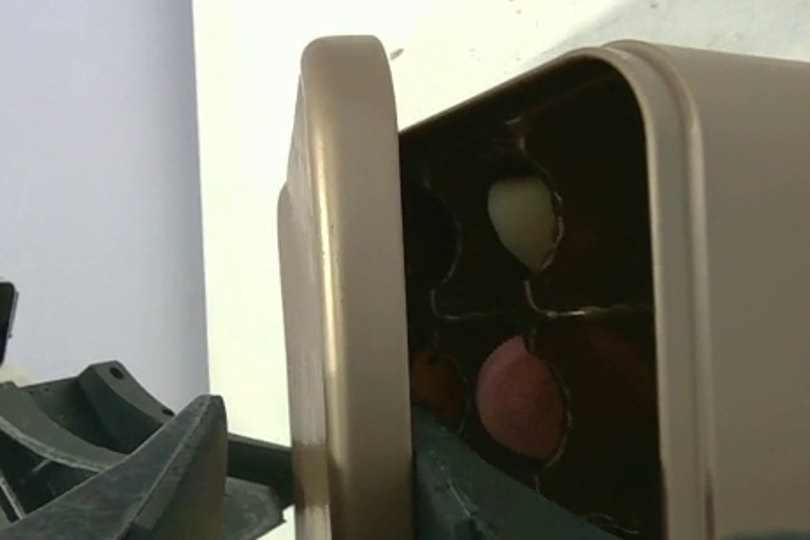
* **the cookie physical width:** 2.8 cm
* **the cookie at (522, 391)–the lid at (338, 250) distance:** 8.9 cm
* **more remote of the tin and the cookie:** the cookie
